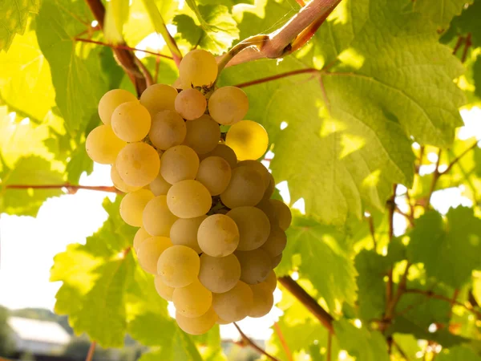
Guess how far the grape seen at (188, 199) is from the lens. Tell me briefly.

Estimated at 27.4 centimetres.

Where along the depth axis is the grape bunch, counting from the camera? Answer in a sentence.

It's about 27.6 centimetres away.

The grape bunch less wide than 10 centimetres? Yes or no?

yes

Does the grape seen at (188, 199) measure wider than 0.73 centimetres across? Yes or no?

yes

